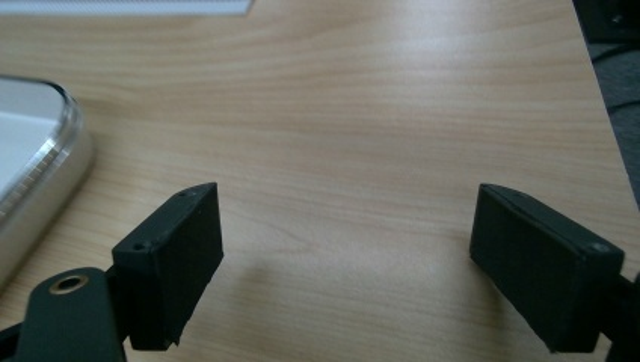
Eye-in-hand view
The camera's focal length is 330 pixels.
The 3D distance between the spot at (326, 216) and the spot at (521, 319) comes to 6.6 centimeters.
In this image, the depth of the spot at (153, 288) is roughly 6.3 centimeters.
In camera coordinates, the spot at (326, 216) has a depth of 11.7 centimeters.
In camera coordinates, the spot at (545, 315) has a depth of 6.5 centimeters.
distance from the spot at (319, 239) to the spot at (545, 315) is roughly 6.7 centimeters
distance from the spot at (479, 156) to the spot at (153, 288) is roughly 11.3 centimeters
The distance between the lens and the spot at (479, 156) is 12.2 centimeters.
